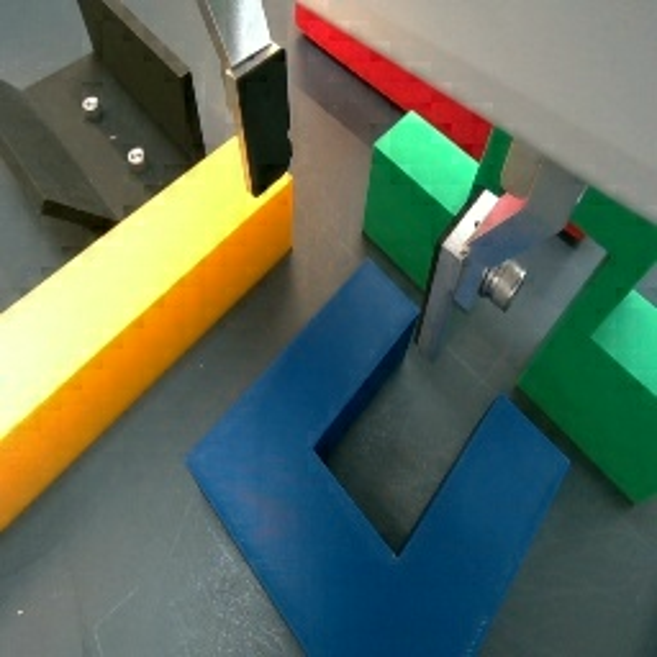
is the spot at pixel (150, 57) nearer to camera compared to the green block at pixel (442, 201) Nope
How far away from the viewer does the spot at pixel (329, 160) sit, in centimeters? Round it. Approximately 25 cm
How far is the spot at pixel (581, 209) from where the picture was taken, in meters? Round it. Approximately 0.13 m
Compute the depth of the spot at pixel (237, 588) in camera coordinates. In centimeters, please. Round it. Approximately 15 cm
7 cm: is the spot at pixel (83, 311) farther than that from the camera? Yep
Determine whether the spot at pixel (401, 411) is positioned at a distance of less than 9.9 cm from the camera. Nope
